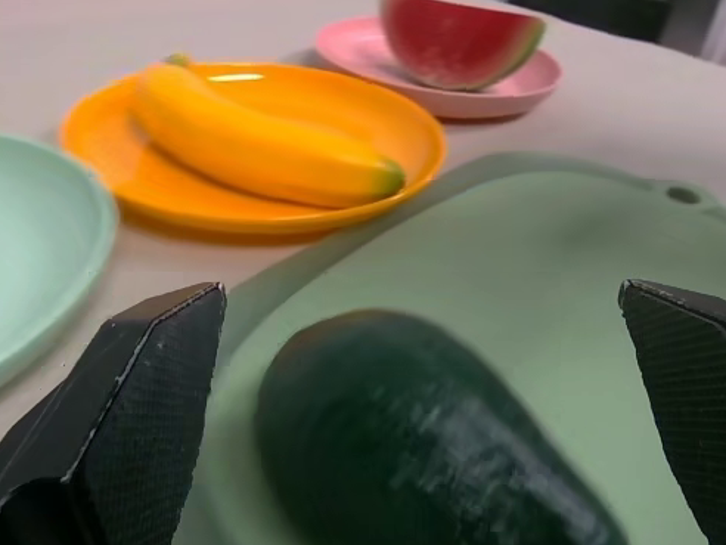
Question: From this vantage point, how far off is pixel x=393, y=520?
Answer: 10.7 cm

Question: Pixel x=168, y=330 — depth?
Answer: 7.9 cm

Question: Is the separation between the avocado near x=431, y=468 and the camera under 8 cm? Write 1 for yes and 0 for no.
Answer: 0

